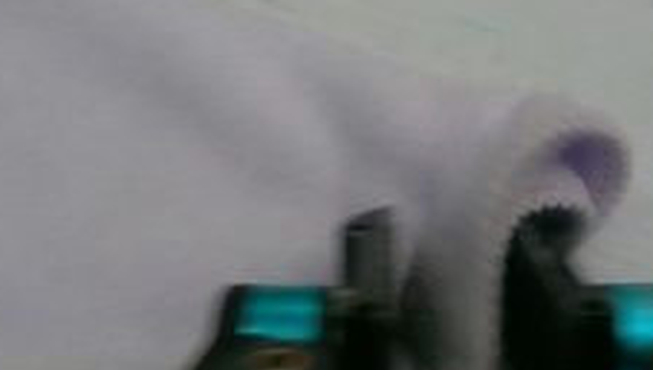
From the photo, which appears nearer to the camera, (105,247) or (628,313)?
(628,313)

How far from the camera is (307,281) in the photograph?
0.104m

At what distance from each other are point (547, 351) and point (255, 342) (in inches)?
1.41

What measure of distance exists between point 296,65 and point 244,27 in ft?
0.087

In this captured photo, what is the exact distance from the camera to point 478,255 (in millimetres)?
91

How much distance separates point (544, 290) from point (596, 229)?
1.10 inches

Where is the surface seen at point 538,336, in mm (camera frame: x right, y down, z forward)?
(27, 20, 77)

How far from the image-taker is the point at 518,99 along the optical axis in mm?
123

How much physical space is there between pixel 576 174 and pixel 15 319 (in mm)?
114

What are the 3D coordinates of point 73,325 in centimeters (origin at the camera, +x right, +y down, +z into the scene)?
(-5.1, 2.8, 12.9)

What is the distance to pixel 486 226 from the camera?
0.092m

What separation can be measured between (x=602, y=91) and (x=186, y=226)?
0.308 ft

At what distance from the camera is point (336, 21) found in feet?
0.539

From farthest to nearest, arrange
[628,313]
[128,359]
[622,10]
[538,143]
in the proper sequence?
[622,10]
[128,359]
[538,143]
[628,313]

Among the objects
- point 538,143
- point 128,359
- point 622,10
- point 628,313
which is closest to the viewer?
point 628,313

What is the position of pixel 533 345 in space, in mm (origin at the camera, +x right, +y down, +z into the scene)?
(27, 21, 79)

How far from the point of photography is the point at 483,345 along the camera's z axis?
0.281 feet

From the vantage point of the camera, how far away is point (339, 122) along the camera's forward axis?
0.421 feet

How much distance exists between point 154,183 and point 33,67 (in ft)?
0.201

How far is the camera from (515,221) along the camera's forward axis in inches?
3.67

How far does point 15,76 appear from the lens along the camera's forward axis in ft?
0.591

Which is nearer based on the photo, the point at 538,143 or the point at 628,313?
the point at 628,313

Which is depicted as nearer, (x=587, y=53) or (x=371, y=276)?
(x=371, y=276)
